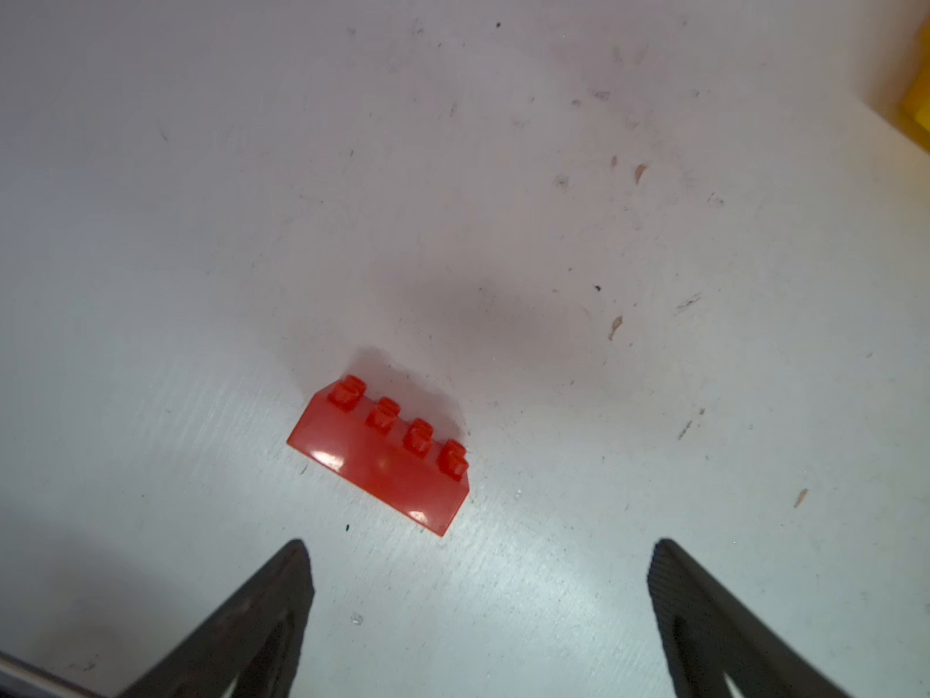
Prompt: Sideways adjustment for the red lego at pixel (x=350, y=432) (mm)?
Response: Just about 43 millimetres left.

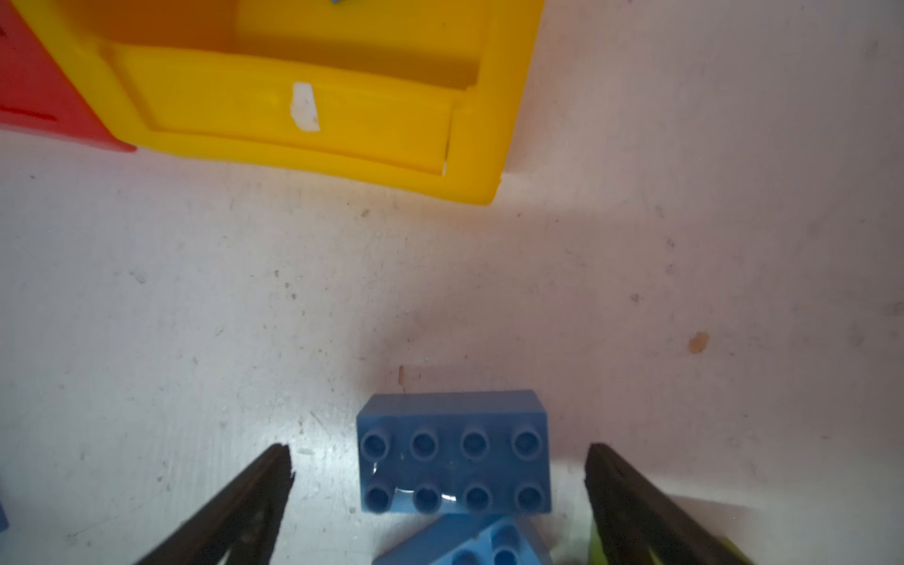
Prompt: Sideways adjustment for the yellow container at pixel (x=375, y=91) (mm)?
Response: Just about 13 millimetres left.

